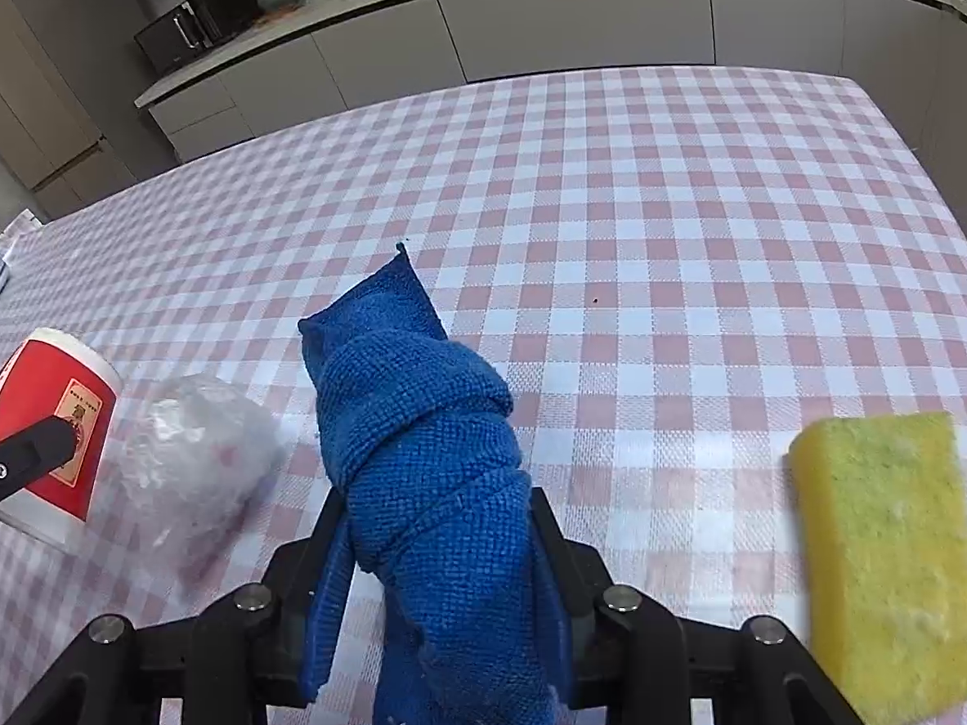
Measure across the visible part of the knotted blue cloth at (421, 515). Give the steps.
Physical span ≈ 3.8 cm
Edges: (351, 528), (529, 497)
Span in the image = √((529 - 351)² + (528 - 497)²) = 181 px
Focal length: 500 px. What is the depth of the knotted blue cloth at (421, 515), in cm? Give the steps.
Distance from the camera = focal length · physical span / span in the image = 500 · 3.8 / 181 = 10.5 cm
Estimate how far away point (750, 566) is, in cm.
12.6
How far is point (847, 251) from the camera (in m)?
0.173
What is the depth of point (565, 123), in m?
0.294
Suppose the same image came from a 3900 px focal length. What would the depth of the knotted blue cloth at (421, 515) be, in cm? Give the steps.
Distance from the camera = focal length · physical span / span in the image = 3900 · 3.8 / 181 = 81.9 cm
